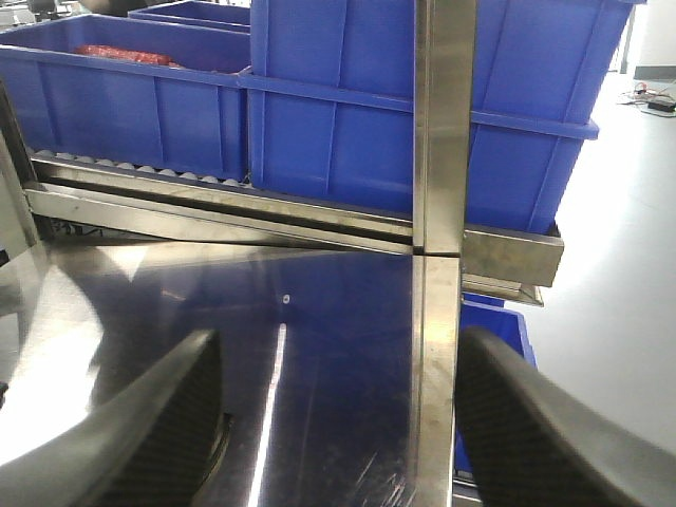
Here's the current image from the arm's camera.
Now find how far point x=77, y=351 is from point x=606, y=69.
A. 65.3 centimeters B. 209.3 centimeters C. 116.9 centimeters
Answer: A.
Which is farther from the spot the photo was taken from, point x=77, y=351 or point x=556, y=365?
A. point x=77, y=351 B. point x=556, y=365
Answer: B.
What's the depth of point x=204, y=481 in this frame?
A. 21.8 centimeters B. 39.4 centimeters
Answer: B.
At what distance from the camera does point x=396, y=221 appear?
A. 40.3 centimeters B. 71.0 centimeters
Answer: B.
